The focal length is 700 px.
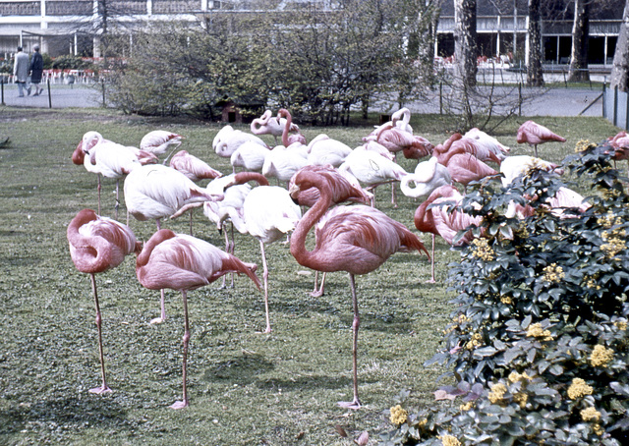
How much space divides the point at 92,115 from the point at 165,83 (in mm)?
3370

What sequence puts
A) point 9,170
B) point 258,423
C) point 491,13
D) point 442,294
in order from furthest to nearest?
1. point 491,13
2. point 9,170
3. point 442,294
4. point 258,423

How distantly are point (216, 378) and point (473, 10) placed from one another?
1412cm

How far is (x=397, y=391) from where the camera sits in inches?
151

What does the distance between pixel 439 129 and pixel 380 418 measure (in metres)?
11.8

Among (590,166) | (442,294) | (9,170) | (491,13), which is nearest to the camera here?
(590,166)

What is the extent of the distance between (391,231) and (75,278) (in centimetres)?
314

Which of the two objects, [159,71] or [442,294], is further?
[159,71]

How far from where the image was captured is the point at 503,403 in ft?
6.86

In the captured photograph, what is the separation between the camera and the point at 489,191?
2689 mm

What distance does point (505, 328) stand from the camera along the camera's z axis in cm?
251

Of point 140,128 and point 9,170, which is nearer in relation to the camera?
point 9,170

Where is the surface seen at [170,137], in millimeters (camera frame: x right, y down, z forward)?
(-1876, -1121, 9164)

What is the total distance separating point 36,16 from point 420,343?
4771 centimetres

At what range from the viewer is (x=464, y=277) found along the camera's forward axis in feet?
9.04

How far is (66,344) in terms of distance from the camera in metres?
4.48

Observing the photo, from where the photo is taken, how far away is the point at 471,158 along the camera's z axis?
23.4 feet

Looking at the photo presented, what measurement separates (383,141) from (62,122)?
11.1 m

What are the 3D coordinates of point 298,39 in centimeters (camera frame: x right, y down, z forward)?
(-36, -406, 1556)

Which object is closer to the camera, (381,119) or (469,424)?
(469,424)

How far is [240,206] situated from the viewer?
5371 millimetres

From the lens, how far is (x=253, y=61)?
1585cm

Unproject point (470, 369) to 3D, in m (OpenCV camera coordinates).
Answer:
(0.57, 0.53, 2.55)
